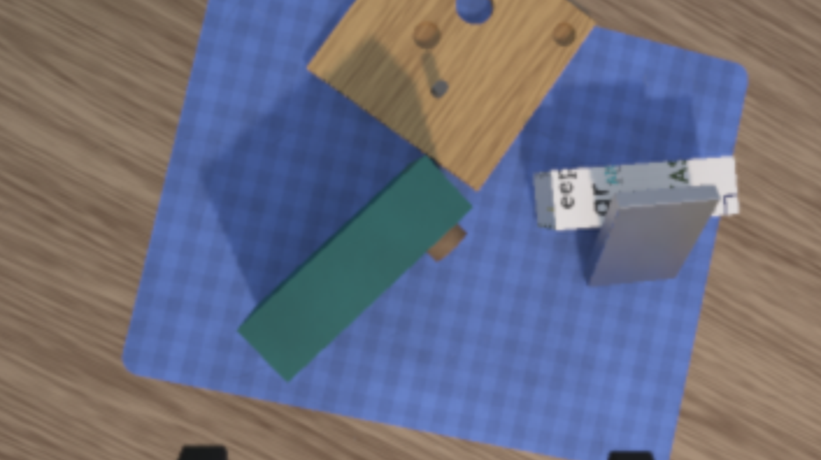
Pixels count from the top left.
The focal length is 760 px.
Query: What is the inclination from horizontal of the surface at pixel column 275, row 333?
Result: 0°.
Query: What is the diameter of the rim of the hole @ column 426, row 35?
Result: 0.8 in.
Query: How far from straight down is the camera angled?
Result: 6°.
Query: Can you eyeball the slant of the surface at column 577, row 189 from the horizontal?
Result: 0°.
